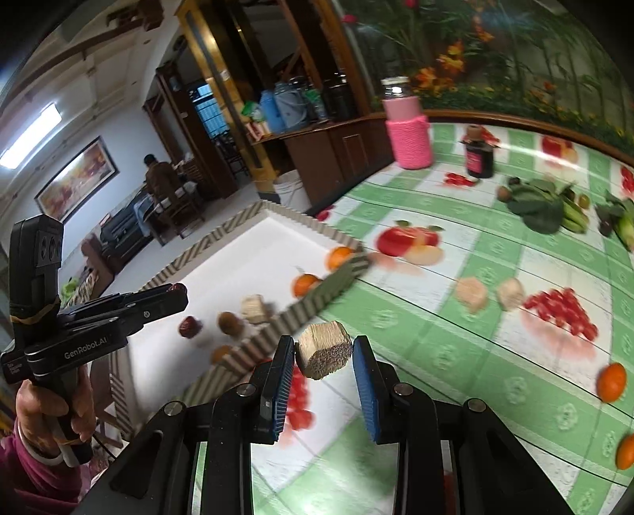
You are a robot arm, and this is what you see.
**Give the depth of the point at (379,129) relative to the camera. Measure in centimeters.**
117.9 centimeters.

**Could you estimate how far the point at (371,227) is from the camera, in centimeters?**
32.5 centimeters.

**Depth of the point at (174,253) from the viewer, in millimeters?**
2621 millimeters.

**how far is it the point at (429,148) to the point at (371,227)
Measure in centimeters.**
24.0 centimeters.

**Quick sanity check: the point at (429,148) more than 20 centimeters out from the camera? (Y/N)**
Y.

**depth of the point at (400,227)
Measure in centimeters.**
30.4 centimeters.

